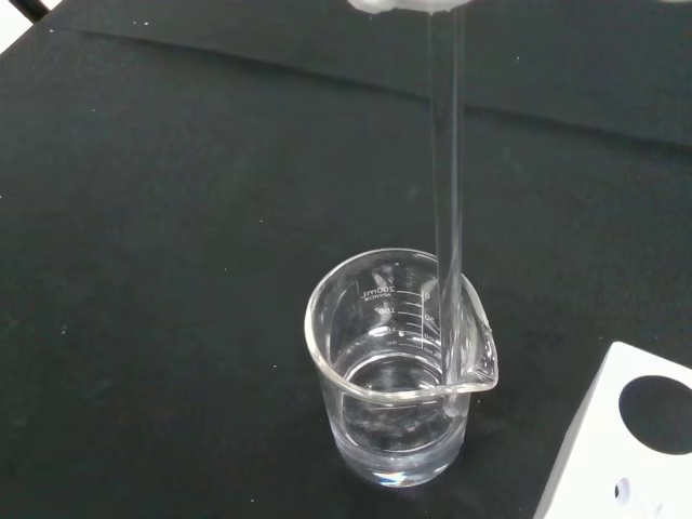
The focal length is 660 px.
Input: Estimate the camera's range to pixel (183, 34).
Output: Approx. 52.6 centimeters
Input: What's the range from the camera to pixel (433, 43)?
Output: Approx. 49.7 centimeters
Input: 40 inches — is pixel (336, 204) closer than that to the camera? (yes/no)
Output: Yes
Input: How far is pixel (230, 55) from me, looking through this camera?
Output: Approx. 50.6 centimeters
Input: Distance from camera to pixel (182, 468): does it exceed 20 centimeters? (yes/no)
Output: Yes
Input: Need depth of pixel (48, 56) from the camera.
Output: Approx. 52.0 centimeters
